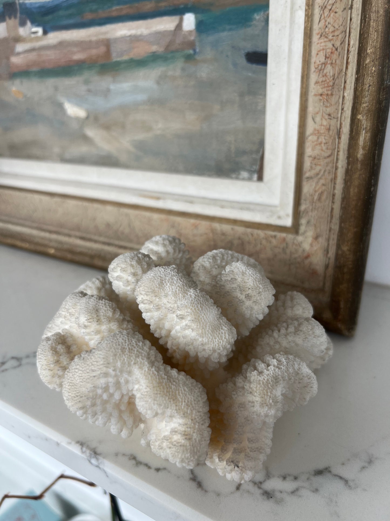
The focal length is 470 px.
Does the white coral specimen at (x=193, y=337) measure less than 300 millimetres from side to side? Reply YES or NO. YES.
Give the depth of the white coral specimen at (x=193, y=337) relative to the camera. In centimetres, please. 22.8 centimetres, roughly.
